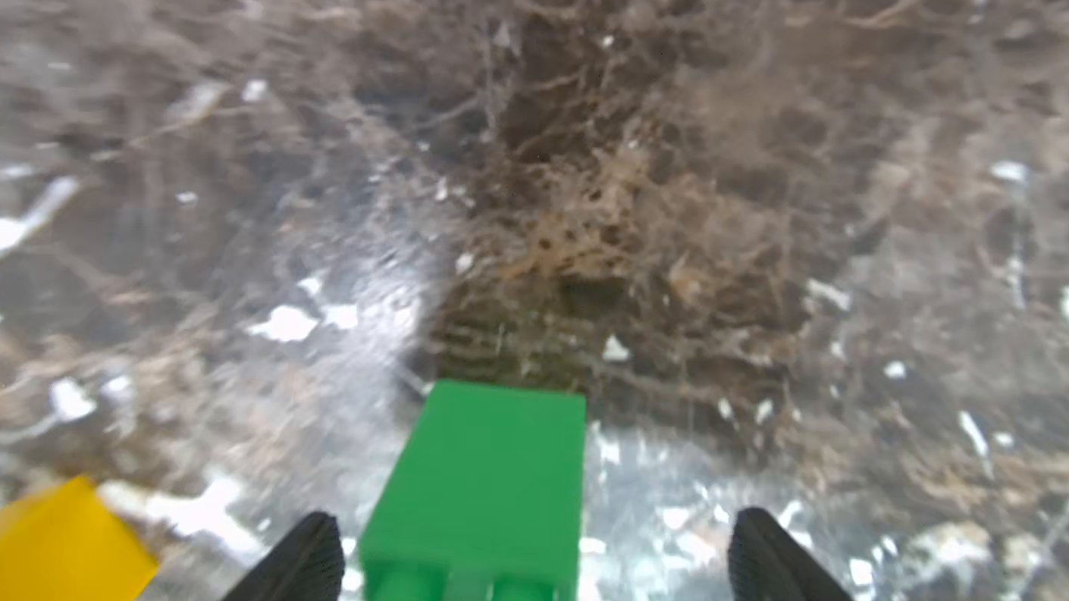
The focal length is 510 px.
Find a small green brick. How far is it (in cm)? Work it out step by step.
Pixel: (481, 489)
Edge pixels: (360, 539), (579, 550)
Apparent size = √((579 - 360)² + (550 - 539)²) = 219 px
Physical size ≈ 3.2 cm
Distance = focal length · physical size / apparent size = 510 · 3.2 / 219 = 7.5 cm
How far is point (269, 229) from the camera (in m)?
0.100
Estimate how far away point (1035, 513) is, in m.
0.102
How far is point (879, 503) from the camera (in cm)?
10.5
